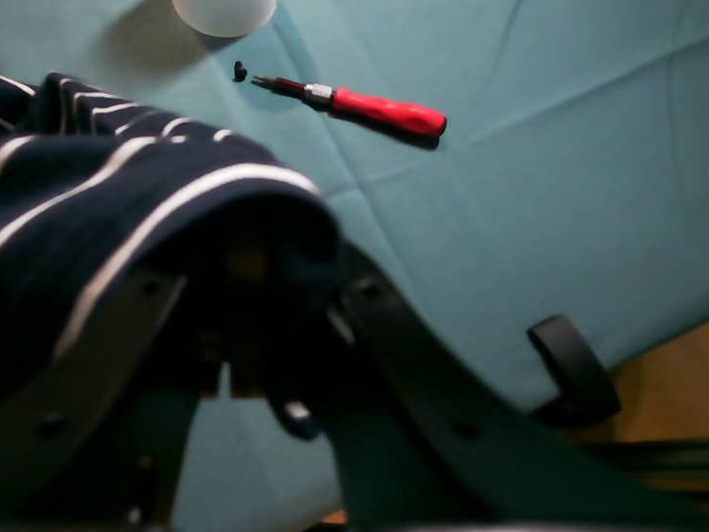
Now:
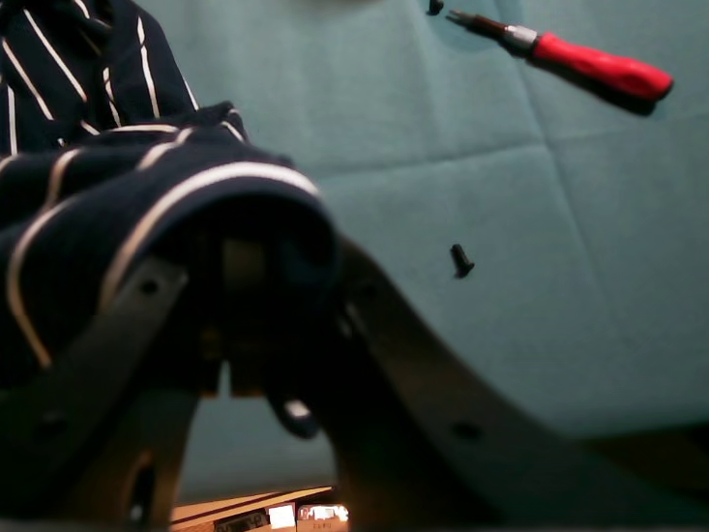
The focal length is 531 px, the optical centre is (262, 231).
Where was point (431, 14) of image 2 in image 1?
[238, 80]
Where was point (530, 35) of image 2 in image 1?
[326, 91]
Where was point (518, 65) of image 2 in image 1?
[323, 118]
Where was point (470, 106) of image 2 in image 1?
[286, 164]
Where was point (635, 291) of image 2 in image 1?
[454, 308]
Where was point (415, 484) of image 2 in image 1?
on the gripper
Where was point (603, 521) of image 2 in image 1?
on the gripper
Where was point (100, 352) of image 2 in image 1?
on the gripper
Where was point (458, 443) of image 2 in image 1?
on the gripper
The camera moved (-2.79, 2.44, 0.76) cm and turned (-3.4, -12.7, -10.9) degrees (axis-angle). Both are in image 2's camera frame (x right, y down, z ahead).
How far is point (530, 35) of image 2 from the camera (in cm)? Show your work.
Same point in image 1: (326, 91)
Lens distortion: small
With the camera's turn undone = (326, 91) rotated by (3.4, 12.7, 10.9) degrees = (484, 75)
Parallax in x = 484 - 530 = -46 px
Pixels from centre = 484 - 262 = 222 px
Depth = (focal length * move right - pixels from centre * move ahead) / parallax = (531 * (-2.79) - 222 * 0.76) / (-46) = (-1481.49 - 168.72) / (-46) = -1650.21 / (-46) = 35.9 cm
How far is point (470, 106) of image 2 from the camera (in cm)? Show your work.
Same point in image 1: (286, 164)
Lens distortion: small
With the camera's turn undone = (286, 164) rotated by (3.4, 12.7, 10.9) degrees = (423, 146)
Parallax in x = 423 - 470 = -47 px
Pixels from centre = 423 - 262 = 161 px
Depth = (focal length * move right - pixels from centre * move ahead) / parallax = (531 * (-2.79) - 161 * 0.76) / (-47) = (-1481.49 - 122.36) / (-47) = -1603.85 / (-47) = 34.1 cm
